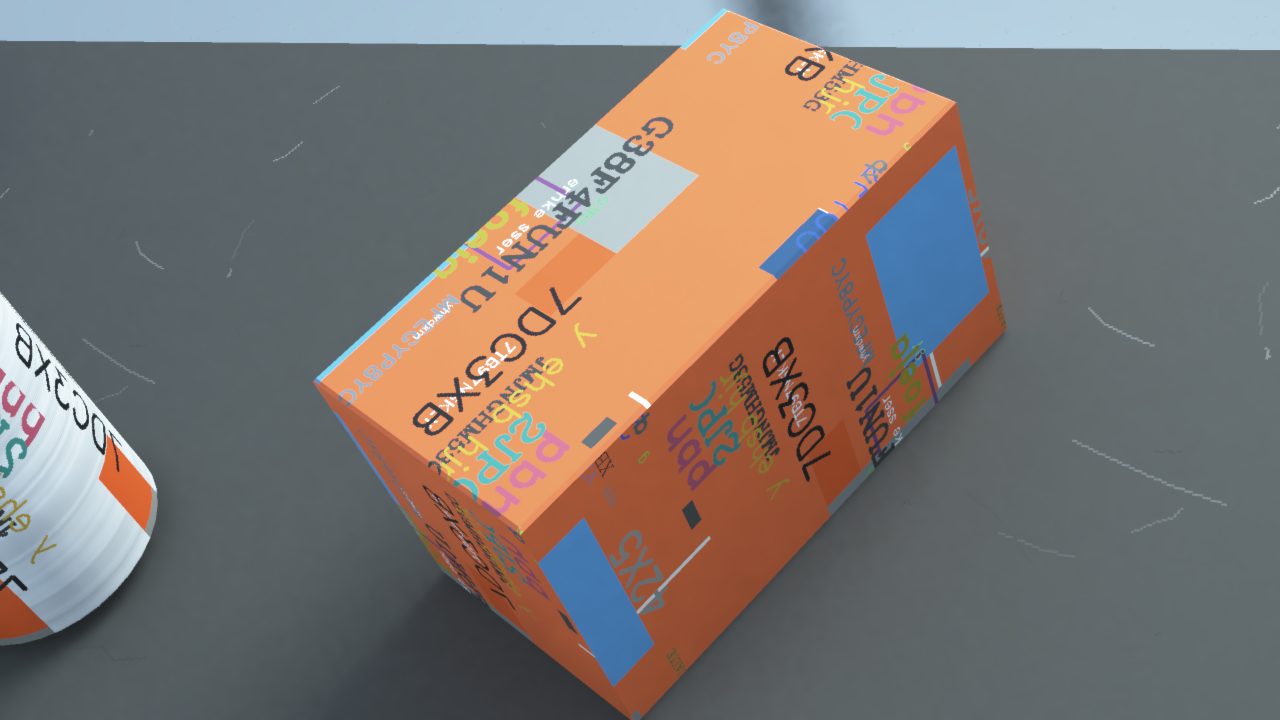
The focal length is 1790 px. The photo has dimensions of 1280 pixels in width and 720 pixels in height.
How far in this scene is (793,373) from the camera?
357mm

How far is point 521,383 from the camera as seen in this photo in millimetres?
342

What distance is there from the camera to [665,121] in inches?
14.91

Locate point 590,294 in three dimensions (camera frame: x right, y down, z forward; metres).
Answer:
(-0.010, -0.013, 0.352)

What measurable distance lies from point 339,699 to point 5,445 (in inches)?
3.64

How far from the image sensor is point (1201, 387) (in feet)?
1.26

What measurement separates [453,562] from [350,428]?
0.143 ft

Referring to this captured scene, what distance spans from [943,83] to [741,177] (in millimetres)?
127

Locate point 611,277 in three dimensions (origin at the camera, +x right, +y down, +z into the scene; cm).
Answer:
(-0.6, -1.6, 35.3)

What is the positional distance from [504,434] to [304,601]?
0.356 ft

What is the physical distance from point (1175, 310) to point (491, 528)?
166 mm

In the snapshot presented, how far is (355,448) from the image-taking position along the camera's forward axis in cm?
44.6

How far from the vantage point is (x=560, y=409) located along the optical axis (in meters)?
0.34

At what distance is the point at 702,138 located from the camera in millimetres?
372

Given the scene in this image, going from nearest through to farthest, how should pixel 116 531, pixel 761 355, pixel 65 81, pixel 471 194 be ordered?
pixel 761 355, pixel 116 531, pixel 471 194, pixel 65 81

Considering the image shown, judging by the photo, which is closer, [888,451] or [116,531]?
[888,451]

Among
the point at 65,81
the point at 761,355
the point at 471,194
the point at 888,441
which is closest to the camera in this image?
the point at 761,355

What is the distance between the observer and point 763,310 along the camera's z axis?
0.34 m

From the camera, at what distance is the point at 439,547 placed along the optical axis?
0.39m

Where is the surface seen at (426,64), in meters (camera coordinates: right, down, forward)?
(-0.065, -0.089, 0.541)

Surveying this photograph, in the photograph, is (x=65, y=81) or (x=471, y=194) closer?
(x=471, y=194)

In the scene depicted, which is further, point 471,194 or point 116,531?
point 471,194

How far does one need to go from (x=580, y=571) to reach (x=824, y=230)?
8.0 centimetres
